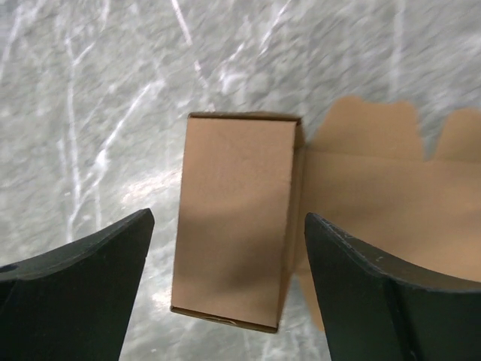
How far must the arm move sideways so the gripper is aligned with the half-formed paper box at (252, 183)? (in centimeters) 1.2 cm right
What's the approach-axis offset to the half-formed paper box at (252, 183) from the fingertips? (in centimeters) 1.2 cm
